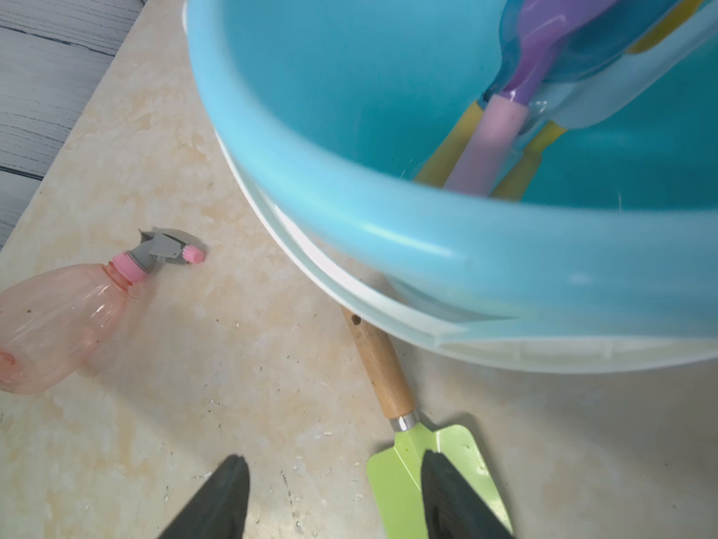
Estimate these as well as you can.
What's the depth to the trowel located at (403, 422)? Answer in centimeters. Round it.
19 cm.

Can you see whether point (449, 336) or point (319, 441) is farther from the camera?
Point (319, 441).

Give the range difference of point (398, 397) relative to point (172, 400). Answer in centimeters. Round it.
-6 cm.

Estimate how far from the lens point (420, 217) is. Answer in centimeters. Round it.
5 cm.

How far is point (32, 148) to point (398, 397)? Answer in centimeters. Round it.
63 cm.

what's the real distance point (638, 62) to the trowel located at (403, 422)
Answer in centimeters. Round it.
19 cm.

